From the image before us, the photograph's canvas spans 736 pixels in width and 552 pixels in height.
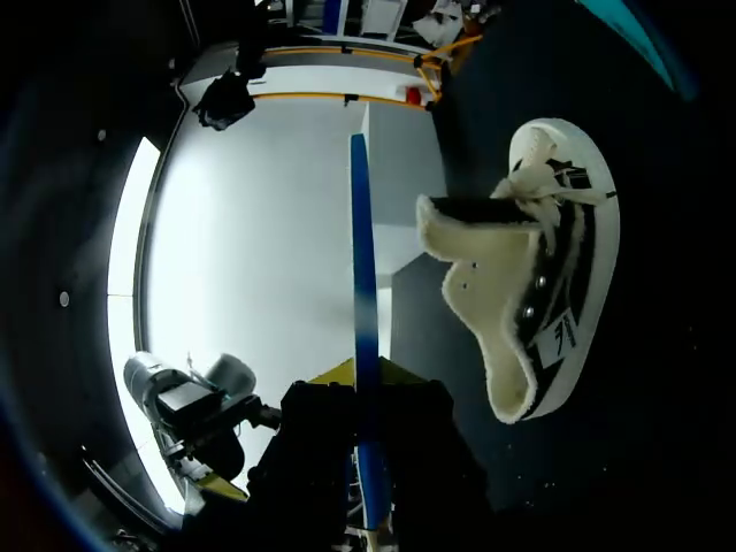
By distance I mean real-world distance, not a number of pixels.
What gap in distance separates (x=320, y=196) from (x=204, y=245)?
92.1cm

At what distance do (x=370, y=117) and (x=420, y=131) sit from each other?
0.332 feet

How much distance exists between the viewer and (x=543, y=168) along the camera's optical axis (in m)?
0.11

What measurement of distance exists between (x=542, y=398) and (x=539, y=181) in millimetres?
157

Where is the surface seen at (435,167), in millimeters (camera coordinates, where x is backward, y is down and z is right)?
(-404, -194, 120)

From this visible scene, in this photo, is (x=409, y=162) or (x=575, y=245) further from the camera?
(x=409, y=162)

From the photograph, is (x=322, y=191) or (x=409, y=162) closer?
(x=409, y=162)

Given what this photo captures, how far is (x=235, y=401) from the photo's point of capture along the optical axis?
202 mm

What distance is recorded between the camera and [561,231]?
0.362 feet

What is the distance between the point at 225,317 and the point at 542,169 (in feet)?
5.63

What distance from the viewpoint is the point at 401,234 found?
0.40 m

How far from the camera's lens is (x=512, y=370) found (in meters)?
0.18

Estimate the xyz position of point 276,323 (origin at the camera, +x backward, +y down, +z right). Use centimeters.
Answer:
(-147.8, 32.6, -60.3)

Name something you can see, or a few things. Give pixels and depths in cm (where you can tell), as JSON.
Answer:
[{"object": "sneaker", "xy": [539, 300], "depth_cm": 11.4}, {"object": "insole", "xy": [362, 266]}]

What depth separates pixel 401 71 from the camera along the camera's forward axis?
1550mm

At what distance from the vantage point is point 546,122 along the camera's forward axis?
119 millimetres

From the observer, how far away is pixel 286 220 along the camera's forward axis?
1.57 meters

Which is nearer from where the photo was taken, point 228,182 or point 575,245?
point 575,245
